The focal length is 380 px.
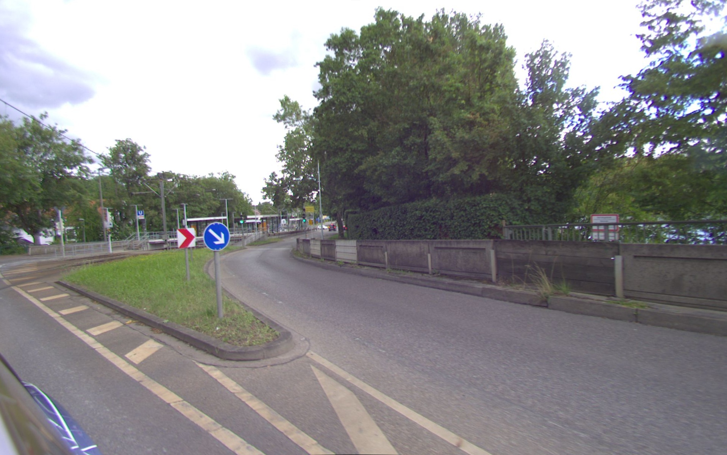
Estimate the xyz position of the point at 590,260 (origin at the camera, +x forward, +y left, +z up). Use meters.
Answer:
(6.55, -4.04, -0.58)

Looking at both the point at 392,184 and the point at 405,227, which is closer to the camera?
the point at 405,227

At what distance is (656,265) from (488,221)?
4.66 metres

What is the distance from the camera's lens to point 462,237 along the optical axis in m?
11.3

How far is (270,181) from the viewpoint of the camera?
40.7 m

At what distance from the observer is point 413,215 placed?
1310cm

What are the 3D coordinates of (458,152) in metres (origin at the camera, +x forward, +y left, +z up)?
(10.76, -2.88, 2.05)

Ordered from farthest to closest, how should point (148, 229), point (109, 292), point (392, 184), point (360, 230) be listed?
1. point (148, 229)
2. point (360, 230)
3. point (392, 184)
4. point (109, 292)

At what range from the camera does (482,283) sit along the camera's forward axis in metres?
8.56

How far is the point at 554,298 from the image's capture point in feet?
21.9

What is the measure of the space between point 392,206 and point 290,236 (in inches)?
2414

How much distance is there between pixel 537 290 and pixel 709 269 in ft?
8.59

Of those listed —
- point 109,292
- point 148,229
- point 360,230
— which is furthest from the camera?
point 148,229

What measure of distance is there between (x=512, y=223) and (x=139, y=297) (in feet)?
30.7

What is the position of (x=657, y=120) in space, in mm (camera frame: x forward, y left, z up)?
(8675, -6878, 2367)

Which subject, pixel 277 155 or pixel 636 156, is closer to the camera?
pixel 636 156

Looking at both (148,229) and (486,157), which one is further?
(148,229)

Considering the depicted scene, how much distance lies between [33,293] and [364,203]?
13332 mm

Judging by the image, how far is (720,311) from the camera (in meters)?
5.20

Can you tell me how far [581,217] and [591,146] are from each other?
3.24 meters

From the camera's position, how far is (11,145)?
3533 cm

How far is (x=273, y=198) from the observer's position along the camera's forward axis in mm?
41211

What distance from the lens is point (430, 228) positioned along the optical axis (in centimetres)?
1245
